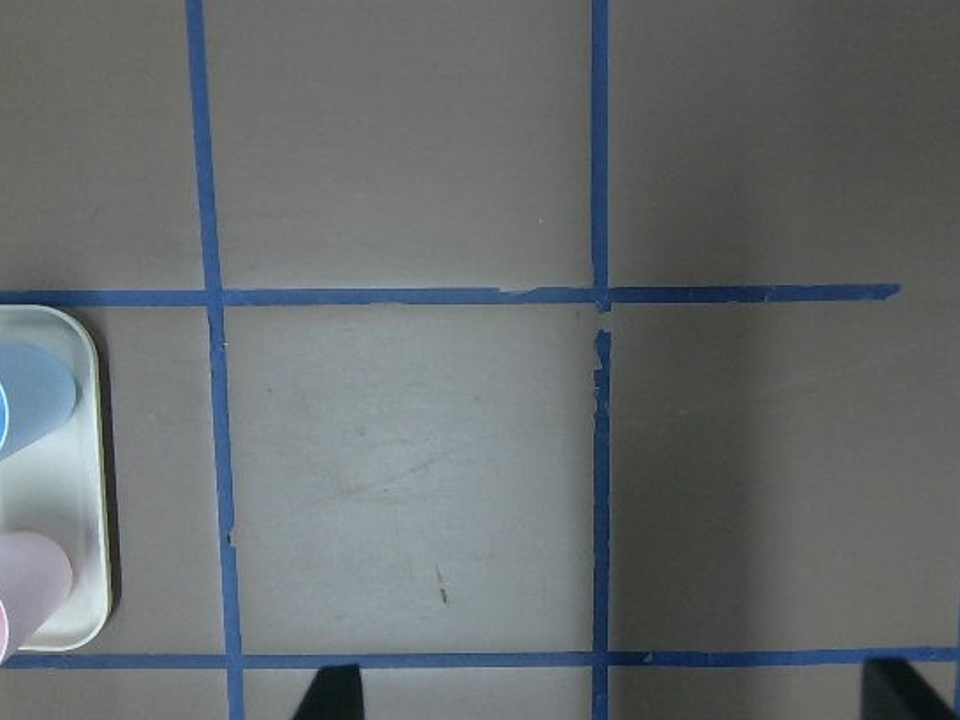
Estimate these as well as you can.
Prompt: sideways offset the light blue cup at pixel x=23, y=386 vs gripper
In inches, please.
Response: 11.8 in left.

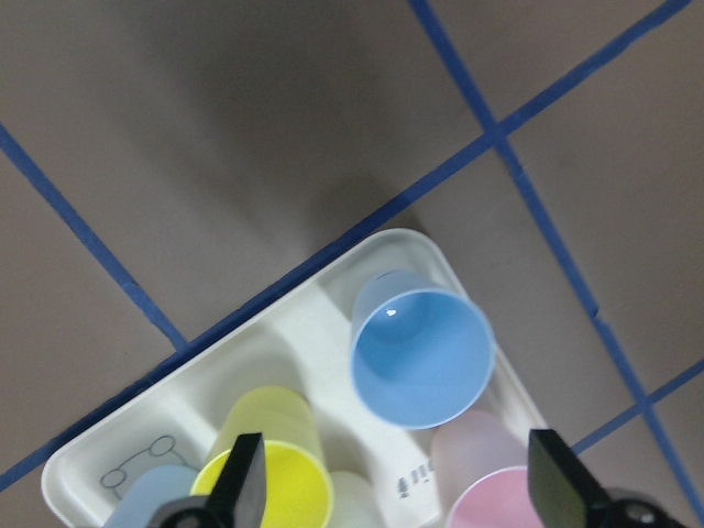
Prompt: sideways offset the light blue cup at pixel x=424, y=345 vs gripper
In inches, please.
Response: 1.2 in right.

